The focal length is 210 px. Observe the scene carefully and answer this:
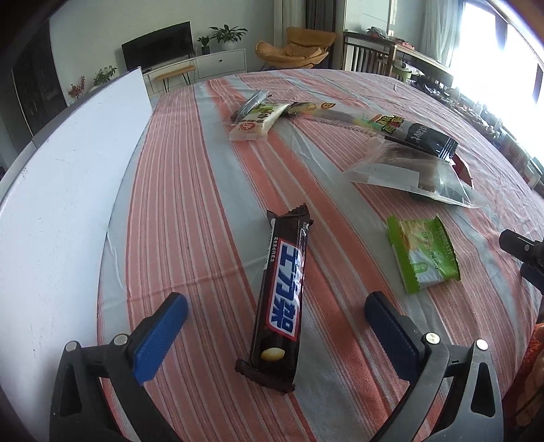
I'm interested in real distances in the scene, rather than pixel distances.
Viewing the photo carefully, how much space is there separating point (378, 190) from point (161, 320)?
6.93 inches

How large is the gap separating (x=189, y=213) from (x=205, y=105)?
231 millimetres

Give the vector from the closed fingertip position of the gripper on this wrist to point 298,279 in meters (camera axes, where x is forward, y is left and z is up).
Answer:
(-0.031, -0.011, 0.012)

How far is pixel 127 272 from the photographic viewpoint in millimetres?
118

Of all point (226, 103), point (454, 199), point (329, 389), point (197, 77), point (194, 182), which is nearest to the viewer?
point (329, 389)

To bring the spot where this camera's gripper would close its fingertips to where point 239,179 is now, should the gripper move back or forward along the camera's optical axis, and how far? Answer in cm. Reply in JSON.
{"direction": "forward", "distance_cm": 3.4}

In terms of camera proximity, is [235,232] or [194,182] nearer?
[235,232]

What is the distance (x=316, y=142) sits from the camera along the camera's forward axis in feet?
0.652

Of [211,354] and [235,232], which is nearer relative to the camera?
[211,354]

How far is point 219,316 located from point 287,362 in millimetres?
46

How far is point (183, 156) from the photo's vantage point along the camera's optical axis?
7.48 inches

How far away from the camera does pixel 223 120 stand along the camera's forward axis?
9.16 inches

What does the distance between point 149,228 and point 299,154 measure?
145 millimetres

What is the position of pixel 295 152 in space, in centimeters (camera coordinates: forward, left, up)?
(18.7, -1.9, 7.7)

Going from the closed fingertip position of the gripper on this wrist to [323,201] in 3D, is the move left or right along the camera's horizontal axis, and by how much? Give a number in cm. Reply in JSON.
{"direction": "right", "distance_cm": 3.6}

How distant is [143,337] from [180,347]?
3.6 cm

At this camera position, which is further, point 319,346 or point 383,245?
point 383,245

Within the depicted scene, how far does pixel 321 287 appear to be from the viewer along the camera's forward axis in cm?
11.4

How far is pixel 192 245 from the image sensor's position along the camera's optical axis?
0.427 feet

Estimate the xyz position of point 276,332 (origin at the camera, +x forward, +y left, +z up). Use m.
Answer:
(0.083, -0.001, -0.042)

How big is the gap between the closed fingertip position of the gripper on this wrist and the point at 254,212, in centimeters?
5.3

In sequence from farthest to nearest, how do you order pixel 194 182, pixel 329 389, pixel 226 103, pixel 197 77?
1. pixel 197 77
2. pixel 226 103
3. pixel 194 182
4. pixel 329 389

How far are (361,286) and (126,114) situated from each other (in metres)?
0.307

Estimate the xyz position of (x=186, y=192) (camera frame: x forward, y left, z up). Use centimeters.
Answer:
(15.9, 7.3, 3.4)

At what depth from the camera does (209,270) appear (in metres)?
0.121

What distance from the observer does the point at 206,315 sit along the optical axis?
0.105 metres

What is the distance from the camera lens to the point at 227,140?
7.99 inches
